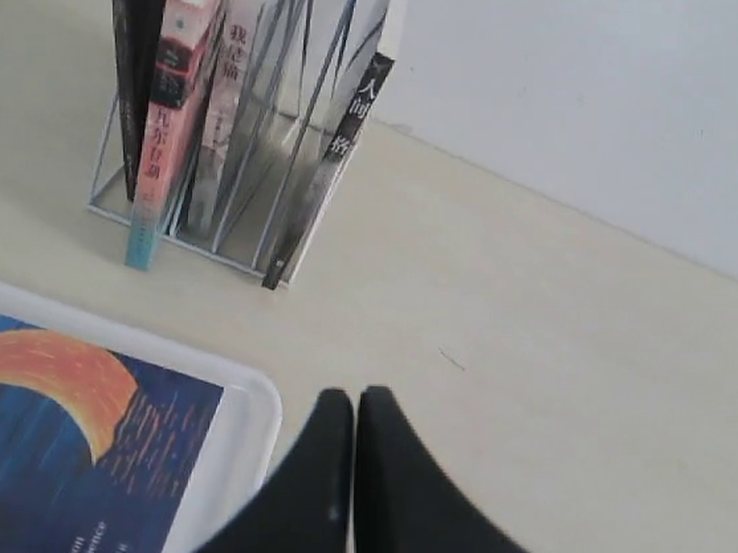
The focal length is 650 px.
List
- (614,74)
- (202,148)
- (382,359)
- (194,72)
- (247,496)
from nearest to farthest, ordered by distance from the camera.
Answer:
(194,72) < (247,496) < (202,148) < (382,359) < (614,74)

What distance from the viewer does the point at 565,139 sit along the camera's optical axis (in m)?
0.59

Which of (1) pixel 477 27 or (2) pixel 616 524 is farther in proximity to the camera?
(1) pixel 477 27

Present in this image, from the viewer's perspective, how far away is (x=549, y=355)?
0.51 metres

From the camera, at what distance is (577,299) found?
0.56m

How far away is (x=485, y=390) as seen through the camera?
1.558ft

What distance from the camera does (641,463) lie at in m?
0.47

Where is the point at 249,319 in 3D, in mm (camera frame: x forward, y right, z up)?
(457, -84, -30)

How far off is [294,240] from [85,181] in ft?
0.60

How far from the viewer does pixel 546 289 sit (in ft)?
1.83

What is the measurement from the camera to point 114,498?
1.137 ft

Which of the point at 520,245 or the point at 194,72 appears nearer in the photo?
the point at 194,72

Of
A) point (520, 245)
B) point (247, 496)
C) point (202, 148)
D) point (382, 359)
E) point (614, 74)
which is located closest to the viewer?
point (247, 496)

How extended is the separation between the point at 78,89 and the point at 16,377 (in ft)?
0.93

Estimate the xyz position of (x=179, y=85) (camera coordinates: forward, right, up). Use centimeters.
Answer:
(33.3, -9.7, 9.8)

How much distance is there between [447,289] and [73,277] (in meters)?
0.28

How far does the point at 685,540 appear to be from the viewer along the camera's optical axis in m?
0.44

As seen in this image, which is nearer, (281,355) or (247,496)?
(247,496)

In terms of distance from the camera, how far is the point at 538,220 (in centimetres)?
61.5

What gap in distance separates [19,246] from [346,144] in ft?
0.79

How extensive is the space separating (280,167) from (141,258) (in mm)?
165

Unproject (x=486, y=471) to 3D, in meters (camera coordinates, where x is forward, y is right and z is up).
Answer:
(0.434, 0.077, -0.128)

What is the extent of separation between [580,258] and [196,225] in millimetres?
341
